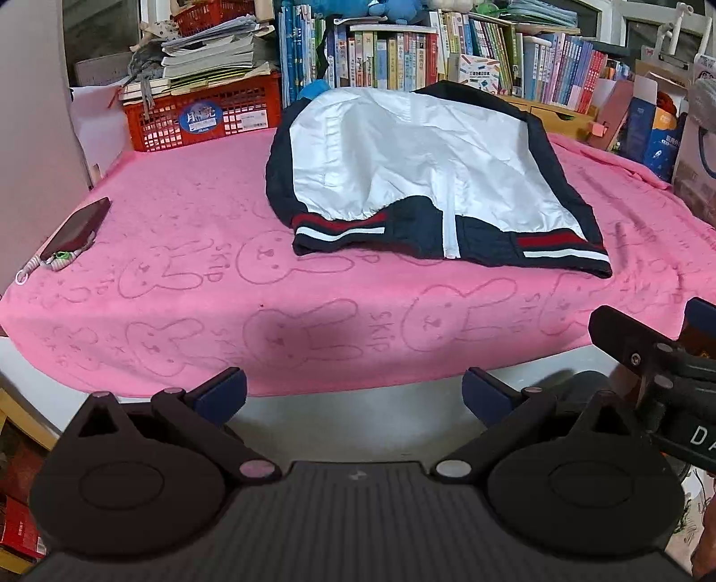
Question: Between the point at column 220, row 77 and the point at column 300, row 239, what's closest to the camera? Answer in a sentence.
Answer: The point at column 300, row 239 is closer to the camera.

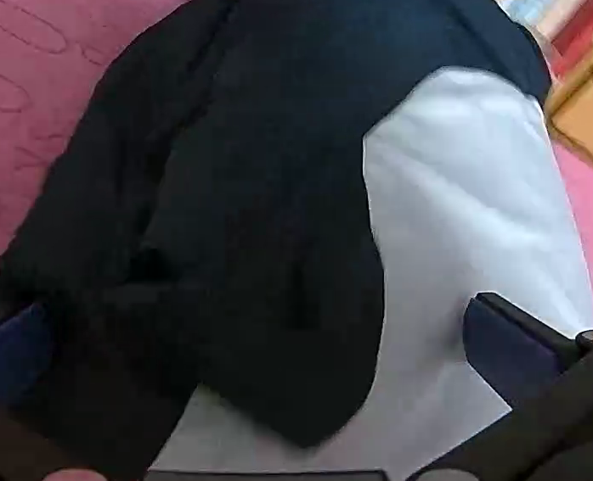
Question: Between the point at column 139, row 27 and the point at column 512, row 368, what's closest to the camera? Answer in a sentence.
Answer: The point at column 512, row 368 is closer to the camera.

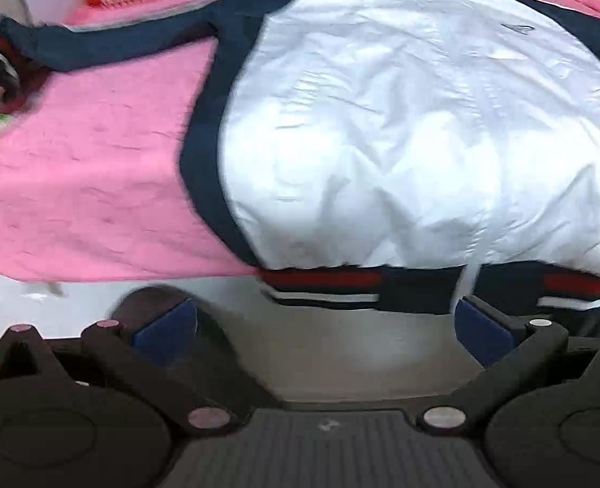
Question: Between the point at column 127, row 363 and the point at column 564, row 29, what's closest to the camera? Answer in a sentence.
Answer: The point at column 127, row 363 is closer to the camera.

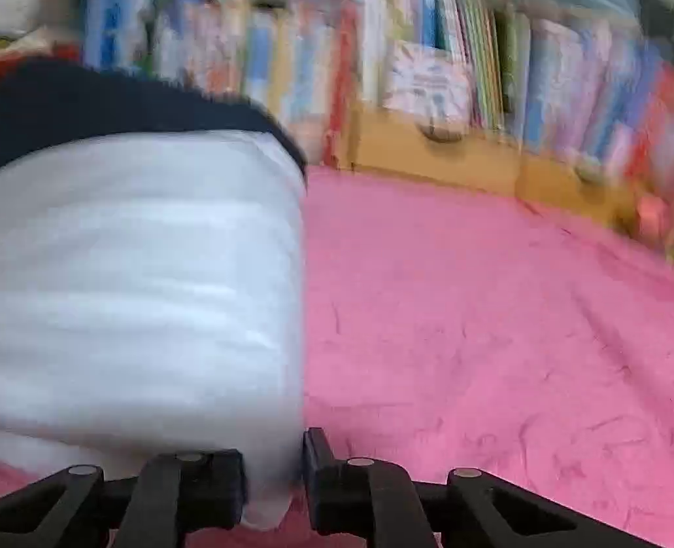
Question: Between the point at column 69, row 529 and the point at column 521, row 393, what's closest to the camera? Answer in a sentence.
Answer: The point at column 69, row 529 is closer to the camera.

